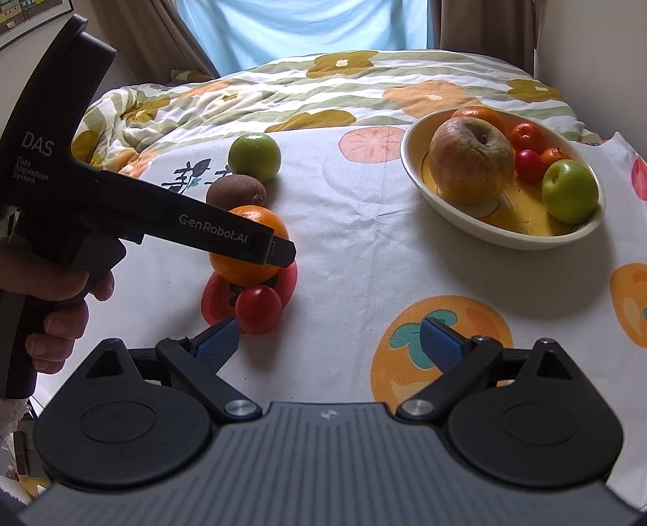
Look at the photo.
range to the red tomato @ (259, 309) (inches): 7.4
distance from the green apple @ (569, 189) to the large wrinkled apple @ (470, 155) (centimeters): 9.2
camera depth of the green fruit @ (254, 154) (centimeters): 27.8
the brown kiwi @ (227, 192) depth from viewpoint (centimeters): 25.6
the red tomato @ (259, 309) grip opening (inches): 1.2
